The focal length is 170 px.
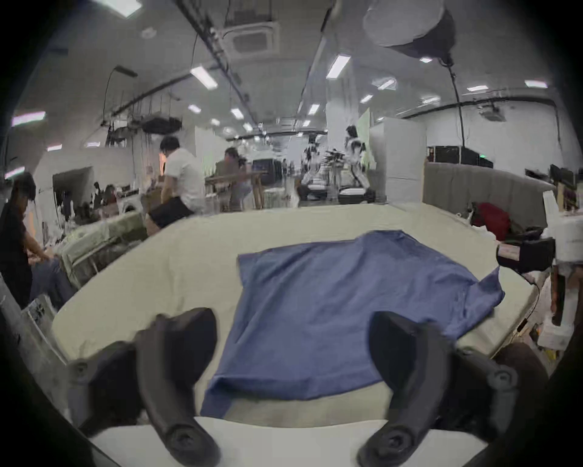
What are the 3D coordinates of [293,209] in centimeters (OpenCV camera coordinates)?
(1.1, -15.5, 110.9)

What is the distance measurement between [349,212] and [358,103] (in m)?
6.21

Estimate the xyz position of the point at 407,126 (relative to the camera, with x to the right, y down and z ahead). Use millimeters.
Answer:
(2218, -2077, 2419)

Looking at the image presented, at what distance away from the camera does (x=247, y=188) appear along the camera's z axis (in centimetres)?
267.6

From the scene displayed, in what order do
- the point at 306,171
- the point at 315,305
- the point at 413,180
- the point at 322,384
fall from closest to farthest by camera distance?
the point at 322,384, the point at 315,305, the point at 413,180, the point at 306,171

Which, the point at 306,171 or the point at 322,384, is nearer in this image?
the point at 322,384

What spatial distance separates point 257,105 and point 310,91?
2513 mm

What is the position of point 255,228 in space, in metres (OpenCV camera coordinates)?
(-0.176, -0.026, 0.816)

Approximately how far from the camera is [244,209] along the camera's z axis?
2.52m

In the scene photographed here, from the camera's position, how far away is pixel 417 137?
2.46m

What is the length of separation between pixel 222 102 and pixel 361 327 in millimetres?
8098

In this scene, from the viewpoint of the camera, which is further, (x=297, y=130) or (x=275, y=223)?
(x=297, y=130)

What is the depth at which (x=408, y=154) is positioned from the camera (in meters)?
2.64

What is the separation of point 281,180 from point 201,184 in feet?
21.98

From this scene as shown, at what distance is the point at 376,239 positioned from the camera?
1.765 ft

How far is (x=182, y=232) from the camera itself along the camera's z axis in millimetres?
855

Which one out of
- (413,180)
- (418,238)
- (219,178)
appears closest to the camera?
(418,238)

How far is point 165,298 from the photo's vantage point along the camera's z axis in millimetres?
343

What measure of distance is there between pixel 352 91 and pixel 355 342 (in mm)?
7004

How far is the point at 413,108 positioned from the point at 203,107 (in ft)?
31.00

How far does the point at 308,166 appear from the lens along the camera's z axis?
12.409 ft

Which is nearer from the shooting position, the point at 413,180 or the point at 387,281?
the point at 387,281

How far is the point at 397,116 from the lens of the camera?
6084 millimetres
